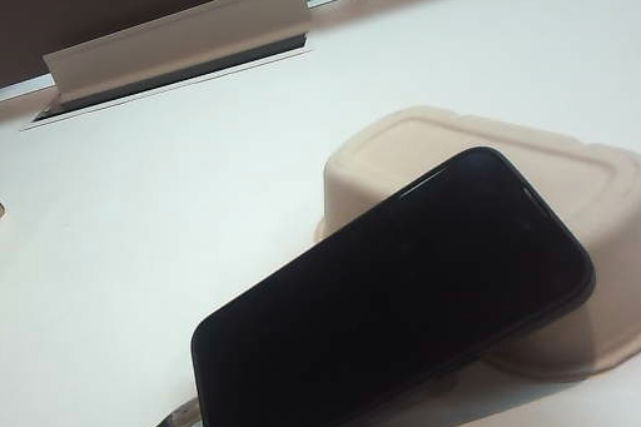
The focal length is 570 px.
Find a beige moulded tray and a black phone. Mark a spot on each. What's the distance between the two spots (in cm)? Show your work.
Beige moulded tray: pixel (602, 190), depth ≈ 23.1 cm
Black phone: pixel (457, 266), depth ≈ 21.7 cm
Difference in the image plane ≈ 7.0 cm
Depth difference = 23.1 − 21.7 = 1.4 cm
Straight-line distance = √(difference in the image plane² + depth difference²) = √(7.0² + 1.4²) = 7.1 cm
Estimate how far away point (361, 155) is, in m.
0.312
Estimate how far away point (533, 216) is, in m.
0.211
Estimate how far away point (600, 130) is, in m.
0.345
